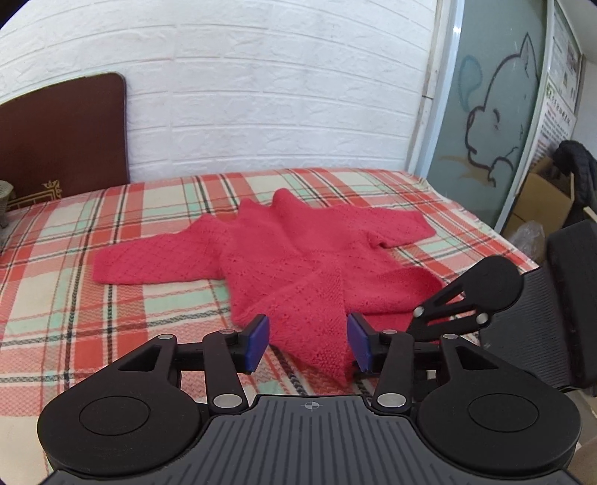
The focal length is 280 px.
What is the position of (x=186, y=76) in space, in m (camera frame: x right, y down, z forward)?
(-0.254, -0.363, 0.449)

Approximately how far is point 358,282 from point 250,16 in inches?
22.68

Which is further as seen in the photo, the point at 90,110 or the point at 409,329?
the point at 90,110

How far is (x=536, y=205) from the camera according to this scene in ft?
4.062

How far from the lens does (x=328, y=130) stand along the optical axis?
26.61 inches

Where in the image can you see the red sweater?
(298, 269)

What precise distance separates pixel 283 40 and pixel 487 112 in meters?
0.890

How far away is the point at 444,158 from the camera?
2.961 ft

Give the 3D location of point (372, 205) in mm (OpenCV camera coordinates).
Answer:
(122, -93, 535)

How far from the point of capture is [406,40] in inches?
23.50

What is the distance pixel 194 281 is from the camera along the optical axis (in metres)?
0.304

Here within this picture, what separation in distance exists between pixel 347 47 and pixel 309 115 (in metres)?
0.212

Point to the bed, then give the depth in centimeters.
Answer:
[74,291], 24.4 centimeters

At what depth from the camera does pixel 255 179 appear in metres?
0.546

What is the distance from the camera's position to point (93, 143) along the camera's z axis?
41.0 centimetres

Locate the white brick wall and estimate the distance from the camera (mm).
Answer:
(260,93), 546 mm

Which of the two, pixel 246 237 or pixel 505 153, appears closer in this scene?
pixel 246 237

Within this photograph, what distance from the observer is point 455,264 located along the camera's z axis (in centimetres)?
41.0

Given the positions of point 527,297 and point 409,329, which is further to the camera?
point 409,329

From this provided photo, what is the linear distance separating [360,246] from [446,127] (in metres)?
0.739
